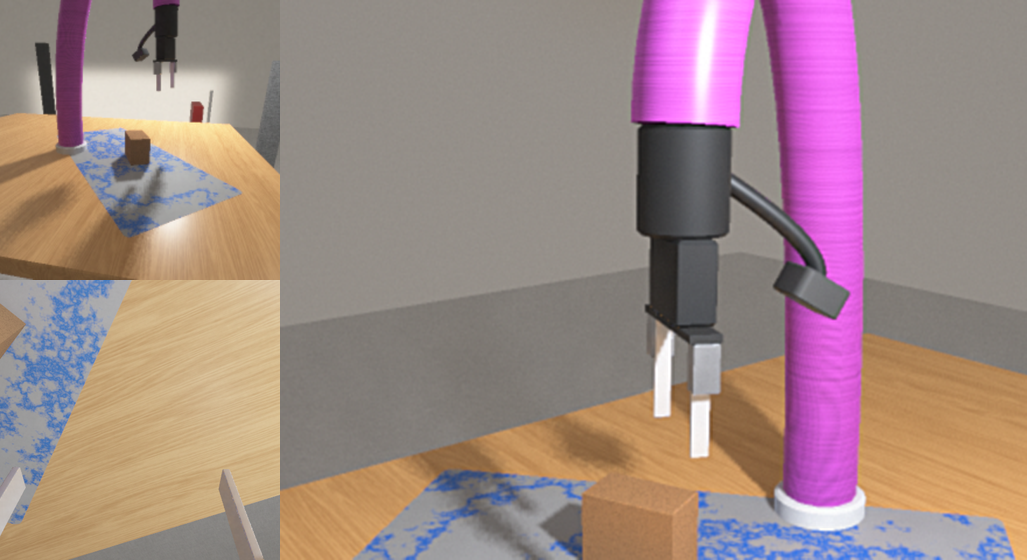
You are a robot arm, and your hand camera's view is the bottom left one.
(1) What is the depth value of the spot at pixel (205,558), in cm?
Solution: Maybe 213.9cm.
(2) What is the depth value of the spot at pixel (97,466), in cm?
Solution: Maybe 35.8cm.
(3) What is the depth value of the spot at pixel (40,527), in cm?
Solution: Maybe 42.1cm.
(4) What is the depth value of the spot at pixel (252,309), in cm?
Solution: Maybe 25.5cm.
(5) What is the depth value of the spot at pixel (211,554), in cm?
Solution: Maybe 211.3cm.
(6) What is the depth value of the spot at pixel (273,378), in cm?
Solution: Maybe 29.5cm.
